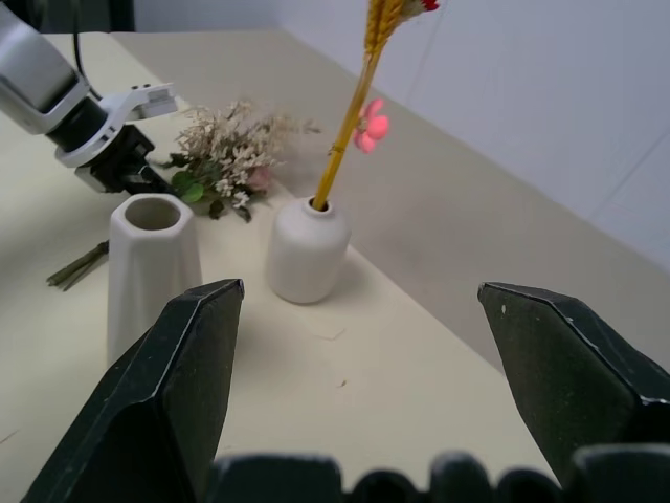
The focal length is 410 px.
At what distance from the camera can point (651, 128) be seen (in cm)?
54.9

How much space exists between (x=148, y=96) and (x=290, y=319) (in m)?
0.239

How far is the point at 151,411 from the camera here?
0.188ft

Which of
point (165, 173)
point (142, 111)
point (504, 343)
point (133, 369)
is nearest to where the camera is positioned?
point (133, 369)

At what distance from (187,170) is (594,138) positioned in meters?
0.567

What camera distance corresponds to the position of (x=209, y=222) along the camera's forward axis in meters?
0.443

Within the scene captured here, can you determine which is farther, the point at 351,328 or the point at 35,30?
the point at 351,328

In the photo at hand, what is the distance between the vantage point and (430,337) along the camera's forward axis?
0.413 m

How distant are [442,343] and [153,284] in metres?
0.284

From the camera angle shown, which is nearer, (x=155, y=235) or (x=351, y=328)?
(x=155, y=235)

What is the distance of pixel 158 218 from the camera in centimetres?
25.2

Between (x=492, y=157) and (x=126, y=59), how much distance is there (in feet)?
2.095

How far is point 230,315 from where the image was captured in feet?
0.309

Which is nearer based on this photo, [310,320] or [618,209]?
[310,320]

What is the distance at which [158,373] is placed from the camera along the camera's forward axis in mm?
61

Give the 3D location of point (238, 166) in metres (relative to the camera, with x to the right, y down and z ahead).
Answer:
(-0.107, -0.098, 0.482)

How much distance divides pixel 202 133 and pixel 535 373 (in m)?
0.435

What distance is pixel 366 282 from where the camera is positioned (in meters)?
0.444

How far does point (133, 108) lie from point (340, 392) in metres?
0.304

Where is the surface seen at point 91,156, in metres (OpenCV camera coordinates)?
(-0.198, -0.077, 0.340)

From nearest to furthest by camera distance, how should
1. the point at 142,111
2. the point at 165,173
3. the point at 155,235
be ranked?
the point at 155,235
the point at 142,111
the point at 165,173

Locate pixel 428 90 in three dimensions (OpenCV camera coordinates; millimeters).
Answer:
(179, -290, 751)

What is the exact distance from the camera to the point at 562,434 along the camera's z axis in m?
0.072
